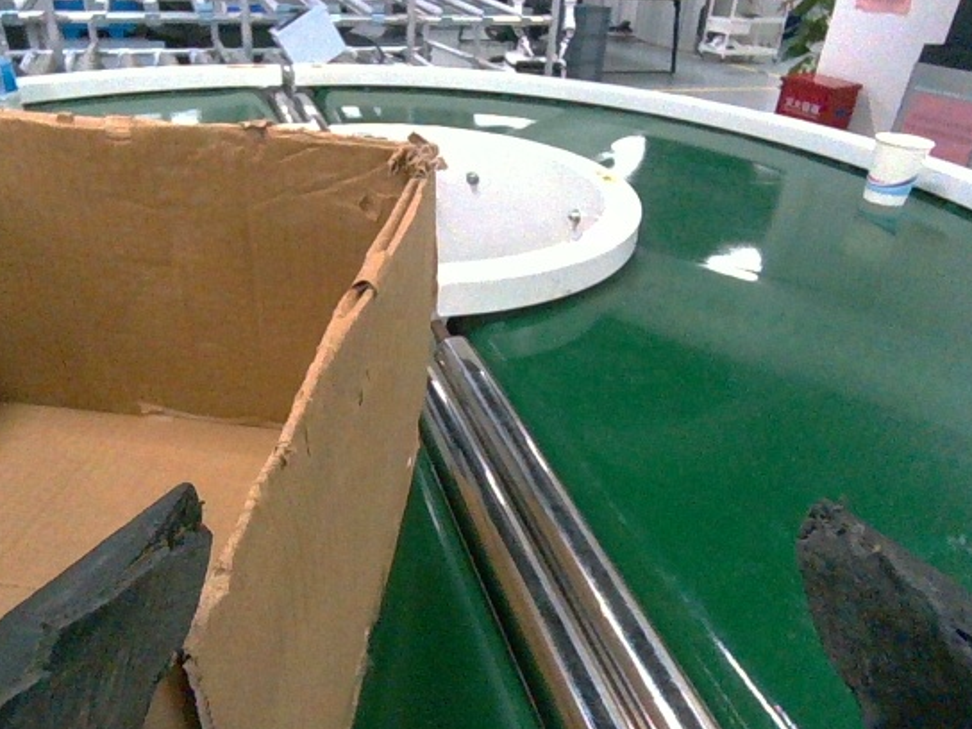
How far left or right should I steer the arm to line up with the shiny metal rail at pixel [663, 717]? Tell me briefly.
Looks like 9.1 cm right.

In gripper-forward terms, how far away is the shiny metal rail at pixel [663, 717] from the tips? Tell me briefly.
Something like 11.8 cm.

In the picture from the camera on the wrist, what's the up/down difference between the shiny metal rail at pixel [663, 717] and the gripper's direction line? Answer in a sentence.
Shift 23.2 cm down to line up.

